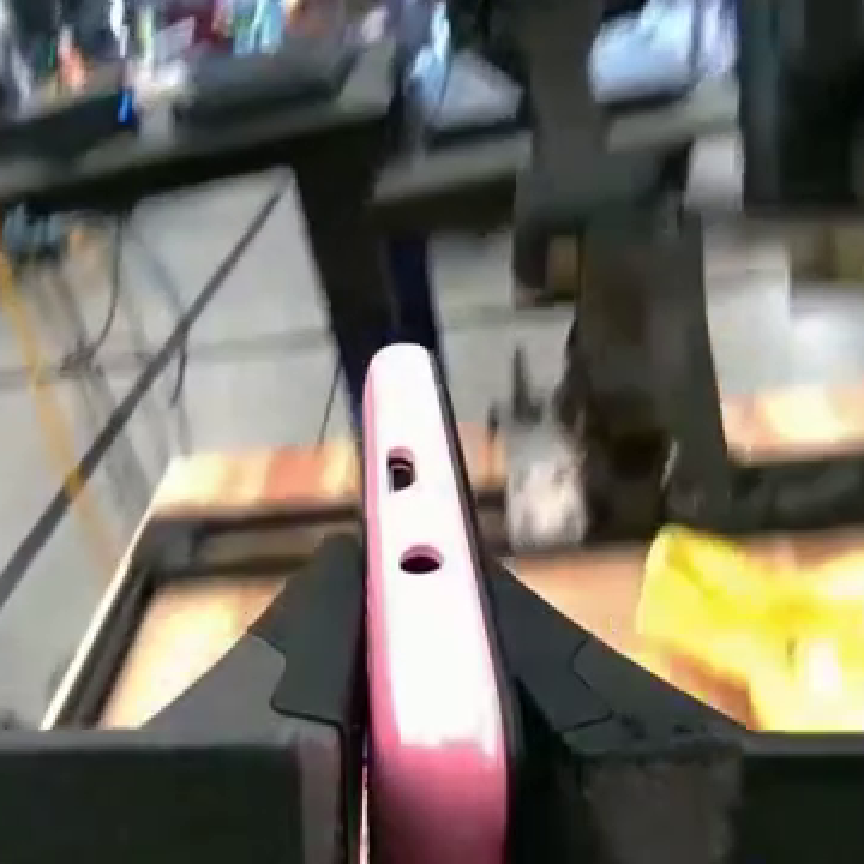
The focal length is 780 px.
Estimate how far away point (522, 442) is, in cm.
61.1
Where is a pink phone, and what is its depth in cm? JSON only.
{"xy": [438, 788], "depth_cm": 6.2}
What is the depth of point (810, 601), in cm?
44.9
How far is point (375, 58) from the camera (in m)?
0.749
